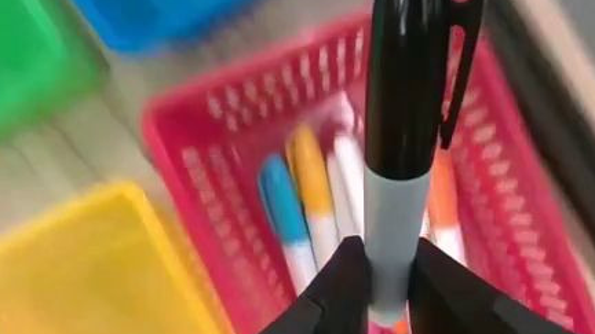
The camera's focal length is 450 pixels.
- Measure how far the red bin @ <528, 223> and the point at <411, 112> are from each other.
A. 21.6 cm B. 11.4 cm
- B. 11.4 cm
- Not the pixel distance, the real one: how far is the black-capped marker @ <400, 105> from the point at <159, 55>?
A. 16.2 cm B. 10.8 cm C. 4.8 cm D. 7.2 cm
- A. 16.2 cm
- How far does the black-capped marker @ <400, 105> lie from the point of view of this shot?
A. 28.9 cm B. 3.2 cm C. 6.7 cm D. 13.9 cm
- C. 6.7 cm
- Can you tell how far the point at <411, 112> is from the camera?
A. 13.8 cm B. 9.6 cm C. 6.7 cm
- C. 6.7 cm
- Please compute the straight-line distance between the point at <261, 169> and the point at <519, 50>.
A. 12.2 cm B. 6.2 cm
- A. 12.2 cm
